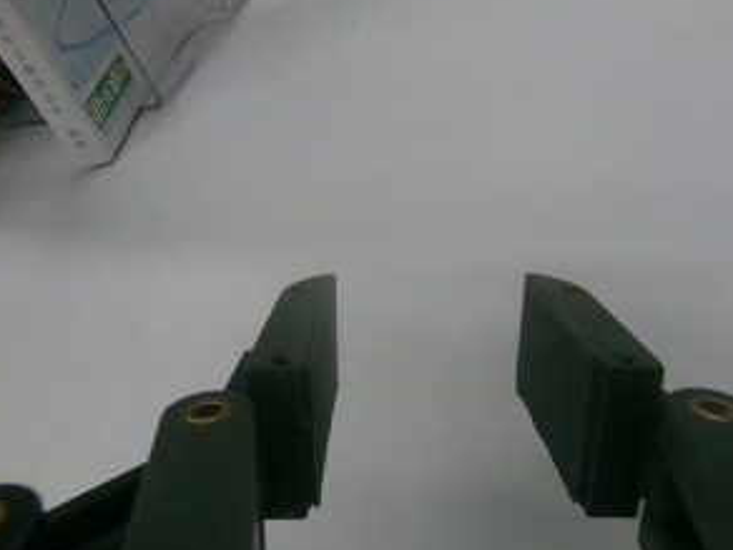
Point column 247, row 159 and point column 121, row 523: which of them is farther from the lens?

Point column 247, row 159.

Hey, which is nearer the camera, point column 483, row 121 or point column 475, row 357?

Point column 475, row 357.

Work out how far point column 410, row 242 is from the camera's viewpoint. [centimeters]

Approx. 17.7 cm.

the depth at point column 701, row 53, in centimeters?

Approx. 19.6 cm.

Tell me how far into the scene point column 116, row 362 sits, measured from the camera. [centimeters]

Approx. 18.0 cm.

